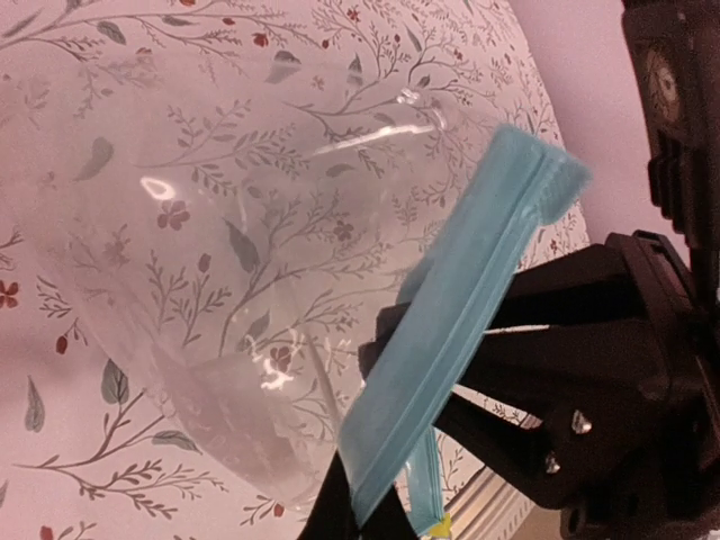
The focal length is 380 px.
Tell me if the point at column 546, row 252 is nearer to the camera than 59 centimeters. yep
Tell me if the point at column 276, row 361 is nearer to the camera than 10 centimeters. nope
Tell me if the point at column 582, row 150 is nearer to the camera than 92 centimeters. yep
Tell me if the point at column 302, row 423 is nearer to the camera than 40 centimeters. yep
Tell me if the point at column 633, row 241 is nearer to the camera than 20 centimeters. yep
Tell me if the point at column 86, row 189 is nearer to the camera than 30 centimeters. yep
